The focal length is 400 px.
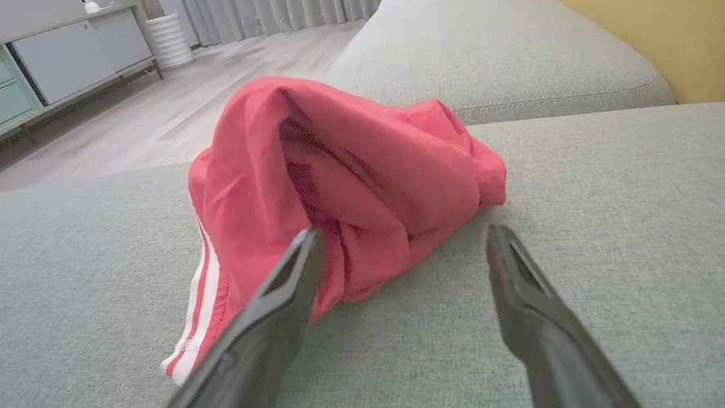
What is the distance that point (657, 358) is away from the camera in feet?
0.491

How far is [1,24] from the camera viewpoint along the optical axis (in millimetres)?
2200

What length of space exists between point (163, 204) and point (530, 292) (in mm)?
347

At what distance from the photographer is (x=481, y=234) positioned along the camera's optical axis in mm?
230

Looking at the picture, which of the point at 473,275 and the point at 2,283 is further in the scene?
the point at 2,283

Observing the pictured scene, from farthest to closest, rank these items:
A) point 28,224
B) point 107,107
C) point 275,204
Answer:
1. point 107,107
2. point 28,224
3. point 275,204

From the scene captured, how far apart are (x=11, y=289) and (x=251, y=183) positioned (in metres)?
0.257

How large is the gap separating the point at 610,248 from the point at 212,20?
13.621ft

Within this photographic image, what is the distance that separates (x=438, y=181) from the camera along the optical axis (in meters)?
0.188

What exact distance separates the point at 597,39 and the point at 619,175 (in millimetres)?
465

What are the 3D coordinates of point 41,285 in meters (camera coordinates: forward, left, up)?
(0.292, 0.221, -0.057)

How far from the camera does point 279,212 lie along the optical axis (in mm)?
154

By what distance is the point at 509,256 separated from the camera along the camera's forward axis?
0.092 metres

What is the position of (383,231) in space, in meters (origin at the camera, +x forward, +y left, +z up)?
(0.190, -0.010, -0.013)

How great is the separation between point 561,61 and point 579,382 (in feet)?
1.898

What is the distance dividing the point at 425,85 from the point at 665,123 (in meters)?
0.325

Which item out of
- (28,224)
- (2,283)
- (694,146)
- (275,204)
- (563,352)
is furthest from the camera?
(28,224)

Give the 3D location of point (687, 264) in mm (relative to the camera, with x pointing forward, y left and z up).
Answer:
(181, -159, -30)

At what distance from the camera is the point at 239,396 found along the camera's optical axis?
6.7 cm

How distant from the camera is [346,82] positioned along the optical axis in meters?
0.660

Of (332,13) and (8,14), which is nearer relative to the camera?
(8,14)

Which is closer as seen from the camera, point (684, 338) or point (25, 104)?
point (684, 338)

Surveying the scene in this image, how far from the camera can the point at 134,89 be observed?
285.8 centimetres
